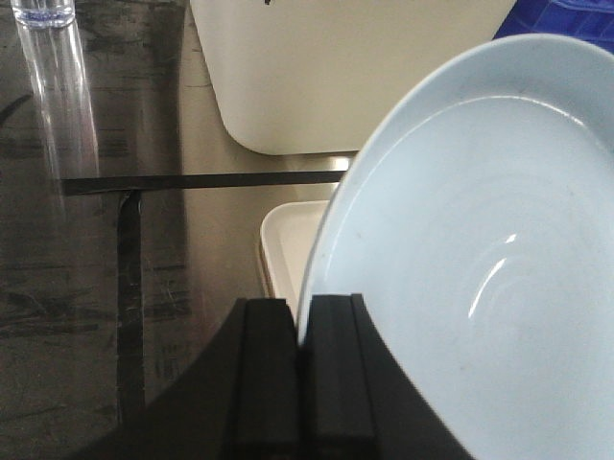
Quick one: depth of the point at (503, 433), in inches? 6.3 inches
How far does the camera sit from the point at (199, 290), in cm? 35.0 centimeters
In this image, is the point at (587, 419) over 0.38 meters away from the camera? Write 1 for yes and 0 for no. 0
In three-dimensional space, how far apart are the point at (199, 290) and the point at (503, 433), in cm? 23.8 centimeters
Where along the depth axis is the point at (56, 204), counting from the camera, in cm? 37.4 centimeters
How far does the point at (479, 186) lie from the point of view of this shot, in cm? 16.1 centimeters
